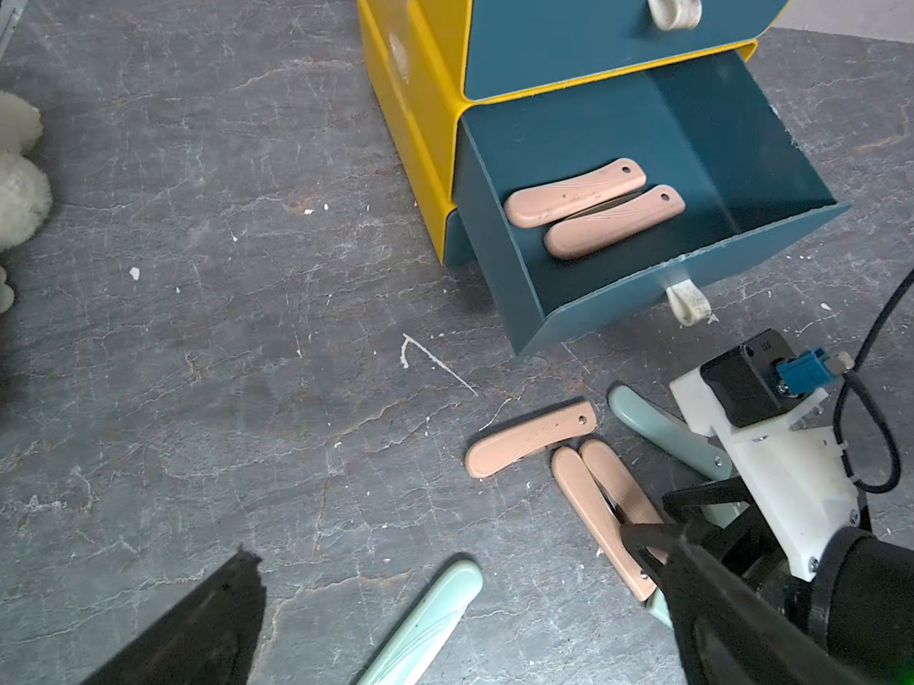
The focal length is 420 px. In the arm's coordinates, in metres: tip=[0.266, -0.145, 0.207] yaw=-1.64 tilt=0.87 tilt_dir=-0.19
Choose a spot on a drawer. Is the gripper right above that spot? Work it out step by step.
Drawer: at (550, 31)
Where the gripper would land: (425, 547)
Gap right in the picture ~ 0.038 m
Gap up in the picture ~ 0.192 m
Picture right, in the arm's axes = (cos(yaw), sin(yaw)) = (cos(-1.64), sin(-1.64)) = (-0.069, -0.998)
Picture up, in the arm's axes = (-sin(yaw), cos(yaw)) = (0.998, -0.069)
Move = gap right * picture right + gap up * picture up = 0.038 * (-0.069, -0.998) + 0.192 * (0.998, -0.069) = (0.189, -0.051) m
Target = tip + move = (0.266, -0.145) + (0.189, -0.051) = (0.455, -0.196) m
Distance to move = sqrt(0.189**2 + (-0.051)**2) = 0.196 m
Lined up (within 0.02 m)? 0.196 >= 0.02, so no
